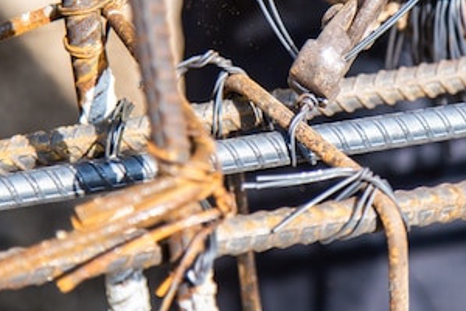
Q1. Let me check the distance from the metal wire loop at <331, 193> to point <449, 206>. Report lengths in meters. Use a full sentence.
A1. The straight-line distance between the metal wire loop at <331, 193> and point <449, 206> is 0.046m.

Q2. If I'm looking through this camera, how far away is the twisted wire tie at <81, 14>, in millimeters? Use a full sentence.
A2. Seen from the camera, the twisted wire tie at <81, 14> lies at a depth of 624mm.

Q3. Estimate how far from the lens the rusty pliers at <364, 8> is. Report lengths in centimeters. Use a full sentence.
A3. Seen from the camera, the rusty pliers at <364, 8> lies at a depth of 61.3cm.

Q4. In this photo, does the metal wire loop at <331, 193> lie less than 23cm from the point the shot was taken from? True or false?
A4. false

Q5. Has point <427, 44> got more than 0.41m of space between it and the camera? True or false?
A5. true

